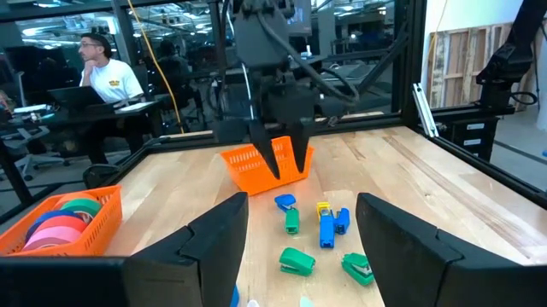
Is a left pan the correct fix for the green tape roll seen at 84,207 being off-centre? Yes.
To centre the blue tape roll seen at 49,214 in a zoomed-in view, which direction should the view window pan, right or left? Left.
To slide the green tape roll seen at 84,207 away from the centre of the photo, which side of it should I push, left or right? Right.
